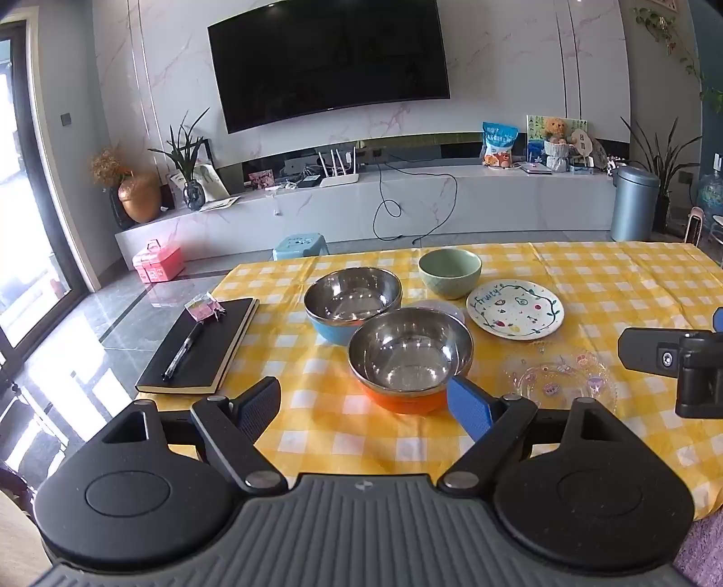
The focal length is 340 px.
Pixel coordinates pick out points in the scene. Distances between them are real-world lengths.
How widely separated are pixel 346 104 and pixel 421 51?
465 millimetres

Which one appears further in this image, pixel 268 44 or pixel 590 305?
pixel 268 44

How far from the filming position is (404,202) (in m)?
1.567

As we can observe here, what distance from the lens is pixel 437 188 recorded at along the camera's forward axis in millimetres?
1511

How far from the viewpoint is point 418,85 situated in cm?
136.9

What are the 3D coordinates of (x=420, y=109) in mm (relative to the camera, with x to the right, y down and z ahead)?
(297, -988, 1516)

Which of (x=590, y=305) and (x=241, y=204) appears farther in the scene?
(x=241, y=204)

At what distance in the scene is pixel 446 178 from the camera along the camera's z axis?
4.858ft

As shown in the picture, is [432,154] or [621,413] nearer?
[621,413]

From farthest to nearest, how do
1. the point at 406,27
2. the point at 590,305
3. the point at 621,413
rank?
the point at 406,27, the point at 590,305, the point at 621,413

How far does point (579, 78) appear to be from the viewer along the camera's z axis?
4.088 ft

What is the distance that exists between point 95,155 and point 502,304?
96.11 inches

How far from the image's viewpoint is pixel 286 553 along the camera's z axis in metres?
0.038

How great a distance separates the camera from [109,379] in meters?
1.082

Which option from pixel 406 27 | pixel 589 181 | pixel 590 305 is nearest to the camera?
pixel 590 305

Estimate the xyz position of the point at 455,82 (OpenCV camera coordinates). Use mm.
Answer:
(470, -1109, 1398)

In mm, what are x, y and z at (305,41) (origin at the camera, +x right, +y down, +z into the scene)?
(-281, -1282, 1282)

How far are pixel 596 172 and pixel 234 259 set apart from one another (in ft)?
6.744

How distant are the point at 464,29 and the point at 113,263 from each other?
2.692 metres

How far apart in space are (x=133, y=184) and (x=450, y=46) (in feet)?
6.507

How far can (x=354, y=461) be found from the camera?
0.298 m

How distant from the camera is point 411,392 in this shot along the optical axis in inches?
10.89

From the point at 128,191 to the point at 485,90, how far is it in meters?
2.144
